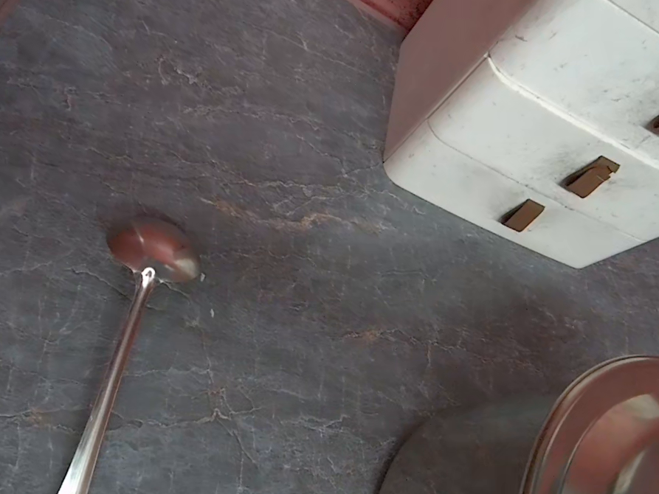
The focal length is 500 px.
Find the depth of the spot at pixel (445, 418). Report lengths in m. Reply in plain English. 0.400 m from the camera.
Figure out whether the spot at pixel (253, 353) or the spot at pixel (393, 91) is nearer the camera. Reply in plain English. The spot at pixel (253, 353) is the nearer one.
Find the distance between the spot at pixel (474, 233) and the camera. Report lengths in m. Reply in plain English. 0.544 m or so.
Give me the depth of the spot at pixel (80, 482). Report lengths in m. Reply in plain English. 0.295 m.
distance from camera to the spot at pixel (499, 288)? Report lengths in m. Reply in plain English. I'd estimate 0.531 m.
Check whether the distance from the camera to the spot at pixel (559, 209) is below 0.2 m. no
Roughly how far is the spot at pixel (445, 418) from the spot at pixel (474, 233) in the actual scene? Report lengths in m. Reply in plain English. It comes to 0.209 m.
